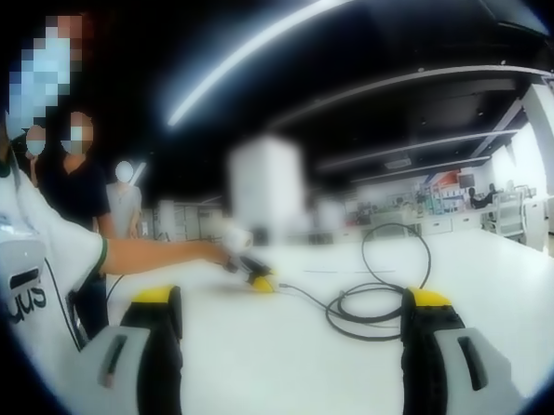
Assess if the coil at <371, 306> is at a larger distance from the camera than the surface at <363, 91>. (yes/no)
No.

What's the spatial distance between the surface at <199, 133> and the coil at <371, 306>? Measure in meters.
Roughly 3.91 m.

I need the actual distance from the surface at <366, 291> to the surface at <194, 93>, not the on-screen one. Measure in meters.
Roughly 2.65 m.

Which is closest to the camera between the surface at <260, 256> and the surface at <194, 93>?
The surface at <260, 256>.

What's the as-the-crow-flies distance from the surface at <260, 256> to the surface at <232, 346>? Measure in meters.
Roughly 0.85 m.

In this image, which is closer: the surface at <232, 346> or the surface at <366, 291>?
The surface at <232, 346>.

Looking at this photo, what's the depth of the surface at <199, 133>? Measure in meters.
Roughly 3.42 m.

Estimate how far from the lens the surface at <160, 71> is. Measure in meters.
Roughly 1.74 m.

